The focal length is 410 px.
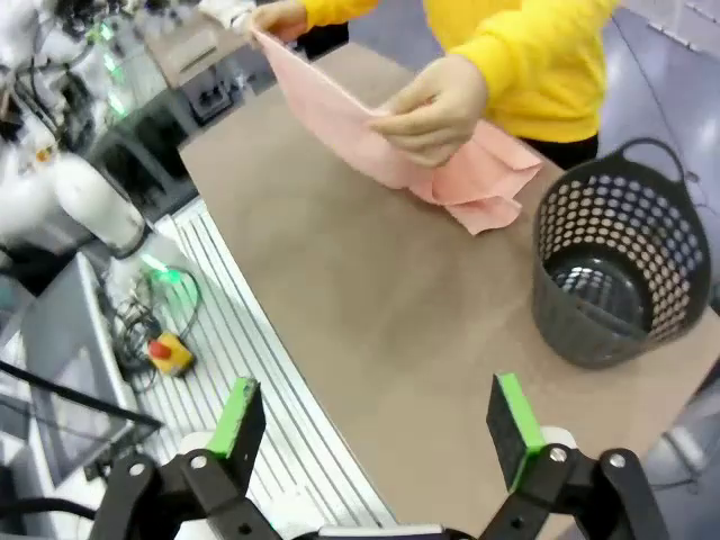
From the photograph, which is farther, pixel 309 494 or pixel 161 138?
pixel 161 138

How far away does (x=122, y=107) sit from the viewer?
161.0cm

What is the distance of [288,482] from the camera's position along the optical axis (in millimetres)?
687

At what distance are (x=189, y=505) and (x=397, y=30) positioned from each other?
3.113 meters

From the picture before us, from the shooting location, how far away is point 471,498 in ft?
1.607

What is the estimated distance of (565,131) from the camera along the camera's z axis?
73.9 cm

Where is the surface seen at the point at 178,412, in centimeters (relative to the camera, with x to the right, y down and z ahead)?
(-40.7, 29.9, 80.7)

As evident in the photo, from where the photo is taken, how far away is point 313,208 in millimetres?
785

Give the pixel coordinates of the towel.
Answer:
(371,141)

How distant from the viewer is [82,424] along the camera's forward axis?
775mm

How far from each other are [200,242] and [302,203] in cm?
37.9

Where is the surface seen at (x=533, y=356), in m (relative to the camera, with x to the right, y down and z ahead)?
(0.255, 0.116, 0.559)

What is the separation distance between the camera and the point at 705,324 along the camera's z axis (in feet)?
1.630

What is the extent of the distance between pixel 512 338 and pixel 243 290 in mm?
600

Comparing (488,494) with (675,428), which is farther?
(675,428)

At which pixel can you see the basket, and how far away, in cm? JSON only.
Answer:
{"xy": [618, 271], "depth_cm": 56.6}

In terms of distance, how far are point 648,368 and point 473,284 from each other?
31.8cm

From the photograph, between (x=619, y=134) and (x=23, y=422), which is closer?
(x=23, y=422)

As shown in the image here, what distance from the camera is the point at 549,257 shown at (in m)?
0.582
